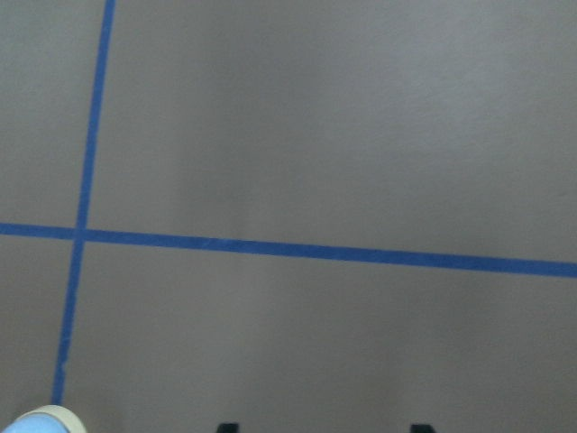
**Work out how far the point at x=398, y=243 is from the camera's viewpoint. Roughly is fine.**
about 29 cm

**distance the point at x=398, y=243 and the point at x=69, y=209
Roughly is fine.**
about 25 cm

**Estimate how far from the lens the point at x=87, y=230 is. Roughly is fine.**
about 33 cm

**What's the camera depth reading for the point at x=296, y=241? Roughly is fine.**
about 30 cm

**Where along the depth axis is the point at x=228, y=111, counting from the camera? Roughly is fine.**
about 32 cm

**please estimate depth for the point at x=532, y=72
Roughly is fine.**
about 29 cm

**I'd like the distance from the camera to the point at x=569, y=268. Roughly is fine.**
about 27 cm

